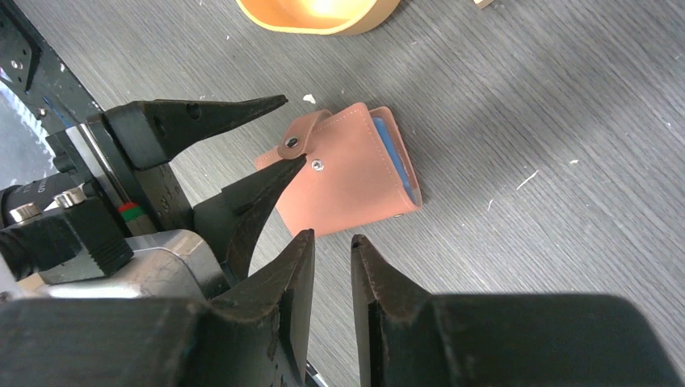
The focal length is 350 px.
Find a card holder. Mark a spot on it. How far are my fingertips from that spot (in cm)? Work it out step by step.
Where the fingertips would meet: at (331, 240), depth: about 14.9 cm
Card holder: at (353, 189), depth: about 23.7 cm
Forward = object depth - fingertip depth = 23.7 - 14.9 = 8.8 cm
Right of the fingertips: about 1.3 cm
Down from the fingertips: about -2.4 cm
Straight-line distance = sqrt(forward^2 + right^2 + down^2) = sqrt(8.8^2 + 1.3^2 + (-2.4)^2) = 9.2 cm
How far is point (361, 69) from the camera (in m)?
0.228
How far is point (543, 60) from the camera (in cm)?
18.3
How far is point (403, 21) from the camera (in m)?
0.207
